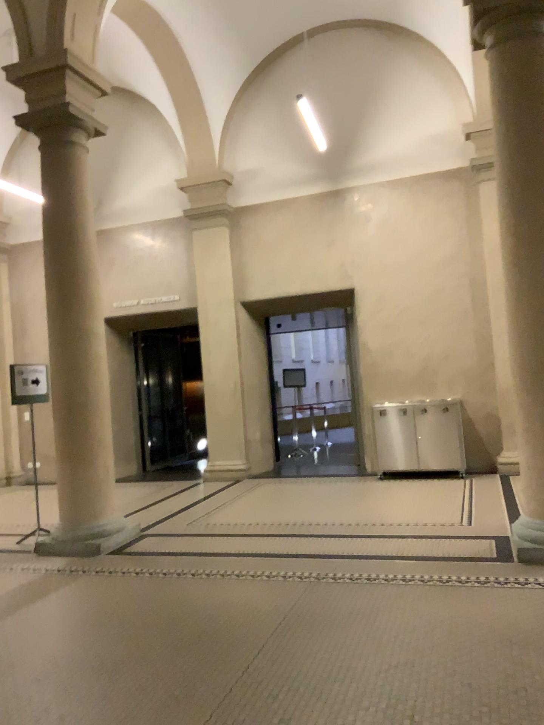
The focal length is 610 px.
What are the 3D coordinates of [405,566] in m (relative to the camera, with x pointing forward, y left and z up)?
(4.43, -0.98, -1.55)

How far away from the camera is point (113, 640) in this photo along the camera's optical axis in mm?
3561

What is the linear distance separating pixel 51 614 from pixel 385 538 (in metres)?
2.59

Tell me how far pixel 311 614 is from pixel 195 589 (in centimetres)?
102

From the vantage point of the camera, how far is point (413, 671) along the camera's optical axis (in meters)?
2.92

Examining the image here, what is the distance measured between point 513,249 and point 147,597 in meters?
3.73

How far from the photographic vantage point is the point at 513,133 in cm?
463

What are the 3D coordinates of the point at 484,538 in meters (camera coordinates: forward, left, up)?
(4.79, -1.69, -1.45)

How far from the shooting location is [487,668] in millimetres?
2918

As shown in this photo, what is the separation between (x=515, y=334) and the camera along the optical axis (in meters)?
4.81

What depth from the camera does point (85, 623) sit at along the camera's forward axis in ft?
12.6

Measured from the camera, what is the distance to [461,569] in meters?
4.30

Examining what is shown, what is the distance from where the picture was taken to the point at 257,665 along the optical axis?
3102 millimetres

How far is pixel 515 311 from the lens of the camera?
4758mm

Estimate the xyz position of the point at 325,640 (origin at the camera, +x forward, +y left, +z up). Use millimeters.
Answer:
(3320, -302, -1564)
